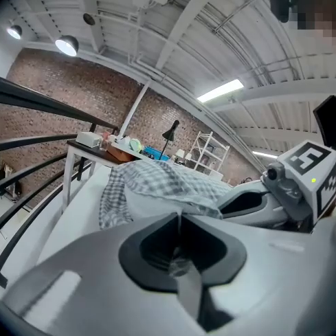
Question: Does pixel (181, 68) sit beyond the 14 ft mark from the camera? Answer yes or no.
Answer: No

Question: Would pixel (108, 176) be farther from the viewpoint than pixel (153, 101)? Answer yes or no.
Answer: No

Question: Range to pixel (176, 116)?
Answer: About 9.7 ft

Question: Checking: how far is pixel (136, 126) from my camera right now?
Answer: About 8.9 ft

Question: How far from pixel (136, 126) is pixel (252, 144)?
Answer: About 16.4 ft

